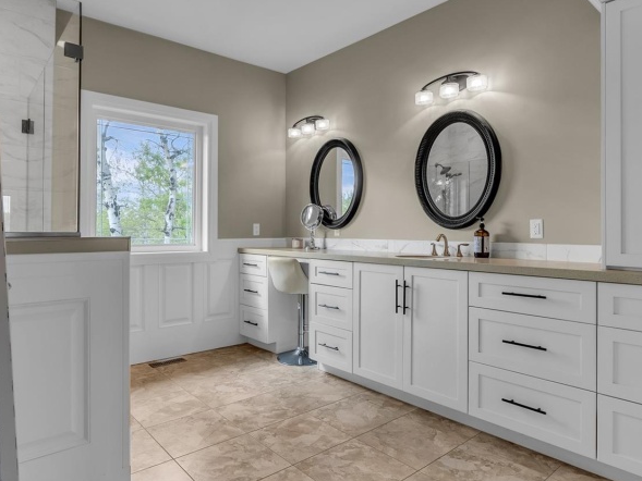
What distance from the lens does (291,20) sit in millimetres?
3389

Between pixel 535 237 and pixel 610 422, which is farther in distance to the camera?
pixel 535 237

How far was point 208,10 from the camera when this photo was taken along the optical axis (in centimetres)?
323

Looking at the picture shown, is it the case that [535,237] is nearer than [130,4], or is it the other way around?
[535,237]

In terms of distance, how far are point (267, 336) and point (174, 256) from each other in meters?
1.06

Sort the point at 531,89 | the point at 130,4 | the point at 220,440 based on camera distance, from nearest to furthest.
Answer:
the point at 220,440 < the point at 531,89 < the point at 130,4

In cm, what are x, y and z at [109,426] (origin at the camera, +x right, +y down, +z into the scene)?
(-83, 73, 170)

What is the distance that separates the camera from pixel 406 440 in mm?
2264

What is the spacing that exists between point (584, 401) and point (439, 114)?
207 centimetres

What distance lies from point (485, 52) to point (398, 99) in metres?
0.75

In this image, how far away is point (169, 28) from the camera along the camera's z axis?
3523 millimetres

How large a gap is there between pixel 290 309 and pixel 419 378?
5.07ft

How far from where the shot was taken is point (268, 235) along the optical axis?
4419 millimetres

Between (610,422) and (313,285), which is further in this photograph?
(313,285)

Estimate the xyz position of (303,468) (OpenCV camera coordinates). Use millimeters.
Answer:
(-80, 1038, 1984)

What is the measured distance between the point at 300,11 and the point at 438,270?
2.24 meters

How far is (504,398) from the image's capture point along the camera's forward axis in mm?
2179

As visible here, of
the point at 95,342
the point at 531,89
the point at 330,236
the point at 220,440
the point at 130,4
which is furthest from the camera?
the point at 330,236

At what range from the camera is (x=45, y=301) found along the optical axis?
1.54 meters

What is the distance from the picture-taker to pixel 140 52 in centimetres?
357

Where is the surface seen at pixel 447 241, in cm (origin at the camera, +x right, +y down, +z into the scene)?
(90, 0, 307)

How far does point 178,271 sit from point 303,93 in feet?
7.02

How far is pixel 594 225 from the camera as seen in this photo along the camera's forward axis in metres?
2.40
